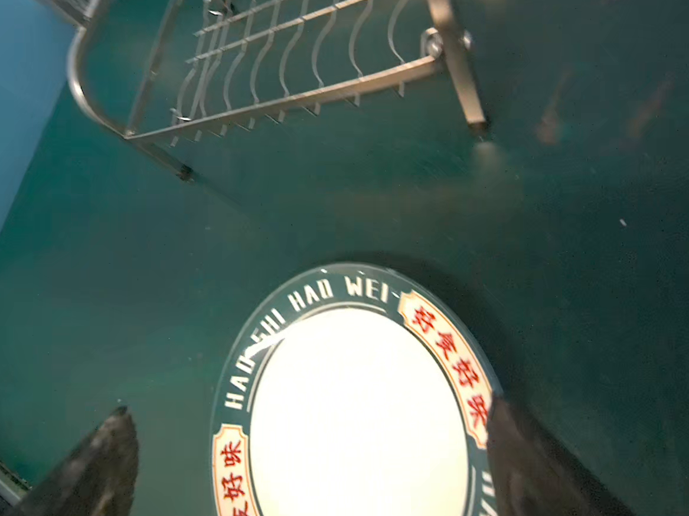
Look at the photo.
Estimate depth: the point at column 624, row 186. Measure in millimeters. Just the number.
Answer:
243
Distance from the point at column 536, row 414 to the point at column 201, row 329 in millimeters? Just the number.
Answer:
260
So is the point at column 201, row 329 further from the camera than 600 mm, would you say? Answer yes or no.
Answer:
No.
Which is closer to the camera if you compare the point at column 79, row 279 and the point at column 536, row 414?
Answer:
point at column 536, row 414
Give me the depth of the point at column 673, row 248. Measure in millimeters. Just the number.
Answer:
227
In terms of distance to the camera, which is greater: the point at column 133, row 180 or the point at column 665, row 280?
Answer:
point at column 133, row 180
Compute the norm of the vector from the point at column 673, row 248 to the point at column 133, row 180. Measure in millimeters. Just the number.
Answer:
512
